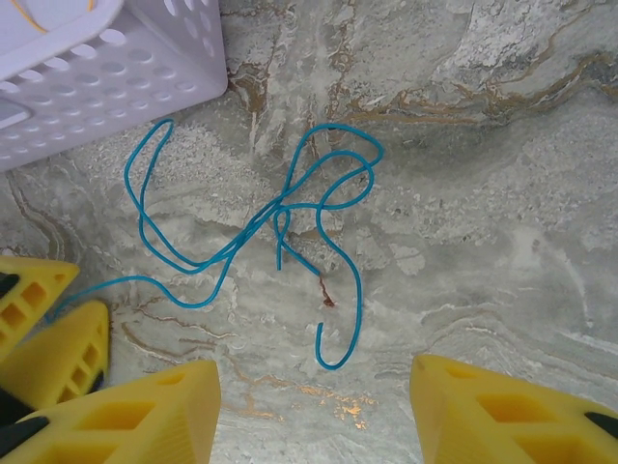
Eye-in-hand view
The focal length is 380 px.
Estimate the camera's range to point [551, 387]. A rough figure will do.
I'd estimate 14 cm.
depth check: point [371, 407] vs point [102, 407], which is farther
It would be point [371, 407].
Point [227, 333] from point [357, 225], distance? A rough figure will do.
I get 8 cm.
